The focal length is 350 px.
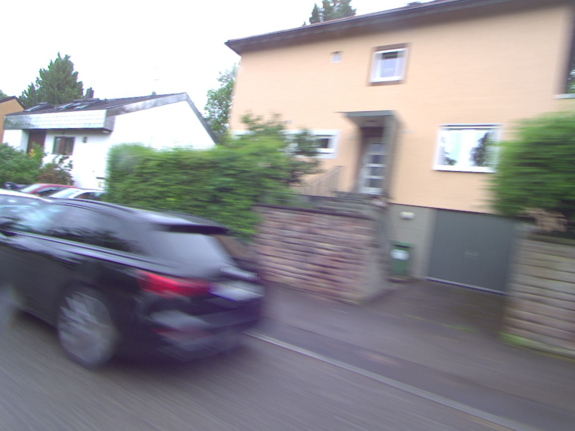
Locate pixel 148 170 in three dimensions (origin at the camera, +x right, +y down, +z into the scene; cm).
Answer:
(-407, -126, 1058)

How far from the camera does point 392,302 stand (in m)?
7.82

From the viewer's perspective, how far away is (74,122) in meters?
23.2

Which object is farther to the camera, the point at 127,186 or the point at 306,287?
the point at 127,186

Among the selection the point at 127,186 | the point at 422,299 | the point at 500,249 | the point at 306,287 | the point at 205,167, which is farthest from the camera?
the point at 127,186

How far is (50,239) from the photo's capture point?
395 centimetres

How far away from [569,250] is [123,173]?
11.3 m

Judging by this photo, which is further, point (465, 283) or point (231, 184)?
point (465, 283)

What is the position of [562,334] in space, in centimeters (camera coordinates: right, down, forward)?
(416, 173, 519)

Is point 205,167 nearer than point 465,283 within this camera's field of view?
Yes

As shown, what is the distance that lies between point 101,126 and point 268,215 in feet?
57.7

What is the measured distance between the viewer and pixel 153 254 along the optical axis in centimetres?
307

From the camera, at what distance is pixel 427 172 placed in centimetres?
1130

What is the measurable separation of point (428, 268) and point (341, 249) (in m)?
5.15

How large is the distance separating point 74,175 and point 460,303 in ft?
79.0

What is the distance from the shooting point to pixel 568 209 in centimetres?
581

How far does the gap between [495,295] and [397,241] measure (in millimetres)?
3048

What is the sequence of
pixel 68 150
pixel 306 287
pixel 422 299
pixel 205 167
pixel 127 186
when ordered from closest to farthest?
pixel 306 287 < pixel 422 299 < pixel 205 167 < pixel 127 186 < pixel 68 150

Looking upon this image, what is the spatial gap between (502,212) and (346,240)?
122 inches

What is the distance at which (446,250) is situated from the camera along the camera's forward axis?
10.8m

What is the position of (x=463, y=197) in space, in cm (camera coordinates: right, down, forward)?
(536, -54, 1065)

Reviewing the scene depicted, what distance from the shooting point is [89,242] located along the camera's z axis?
3518 mm

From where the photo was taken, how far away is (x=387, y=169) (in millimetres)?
11118
